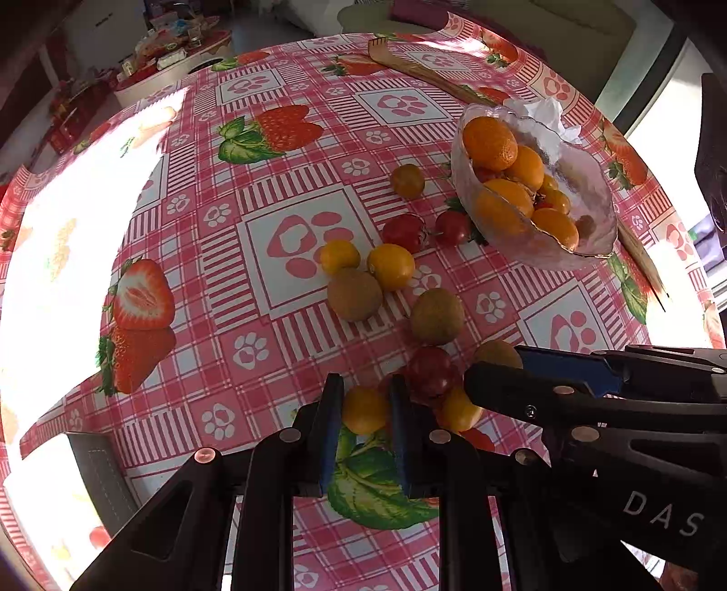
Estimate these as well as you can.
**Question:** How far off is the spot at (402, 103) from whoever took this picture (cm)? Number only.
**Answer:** 21.1

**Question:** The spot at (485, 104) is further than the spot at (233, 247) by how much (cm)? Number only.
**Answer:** 7.2

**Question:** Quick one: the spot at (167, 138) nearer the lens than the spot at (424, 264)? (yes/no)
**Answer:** No

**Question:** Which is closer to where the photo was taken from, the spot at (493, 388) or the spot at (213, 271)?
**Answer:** spot at (493, 388)

